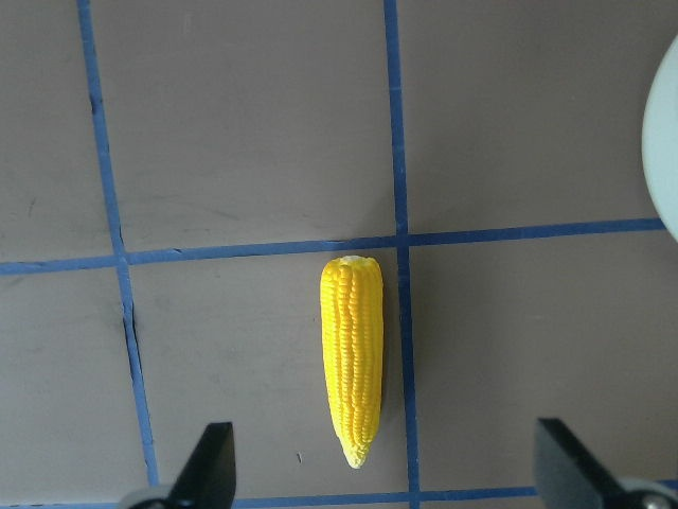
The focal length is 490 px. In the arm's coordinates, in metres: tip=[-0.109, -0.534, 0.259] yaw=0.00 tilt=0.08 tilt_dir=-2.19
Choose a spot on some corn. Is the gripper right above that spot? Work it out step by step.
Corn: pixel (352, 294)
Going straight down, the gripper lands at: (371, 283)
Error right in the image ≈ -0.014 m
Error up in the image ≈ -0.007 m
Image right, in the arm's axes = (cos(yaw), sin(yaw)) = (cos(0.00), sin(0.00)) = (1.000, 0.000)
Image up, in the arm's axes = (-sin(yaw), cos(yaw)) = (0.000, 1.000)
Move = error right × image right + error up × image up = -0.014 × (1.000, 0.000) + (-0.007) × (0.000, 1.000) = (-0.014, -0.007) m
New position = tip + move = (-0.109, -0.534) + (-0.014, -0.007) = (-0.123, -0.541) m
Length of the move = √((-0.014)² + (-0.007)²) = 0.016 m
Lined up (within 0.02 m)? 0.016 < 0.02, so yes
